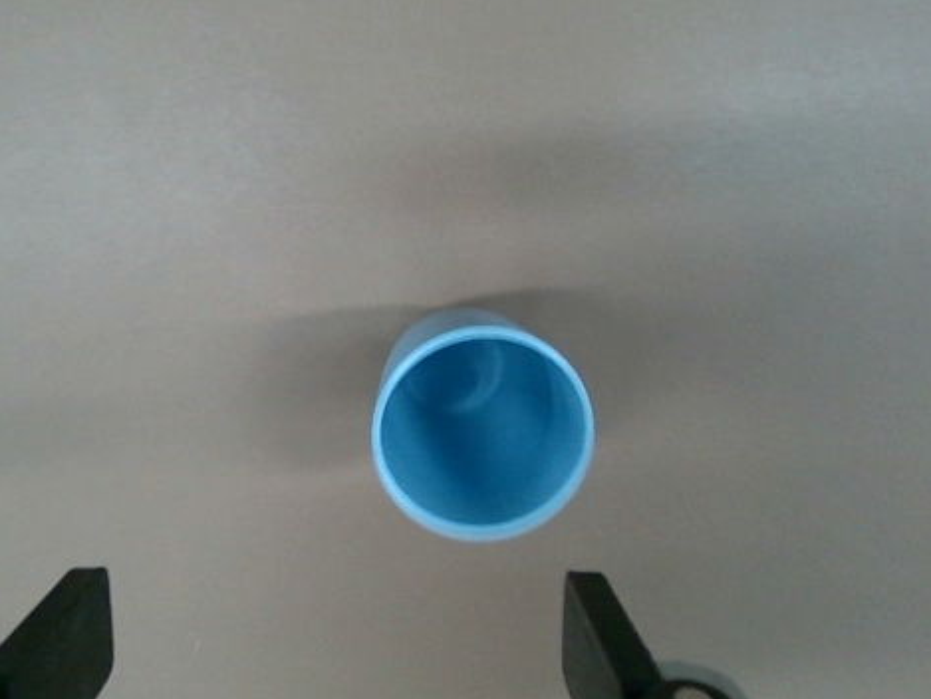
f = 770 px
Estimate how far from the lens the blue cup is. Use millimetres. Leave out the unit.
352
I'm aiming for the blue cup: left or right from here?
right
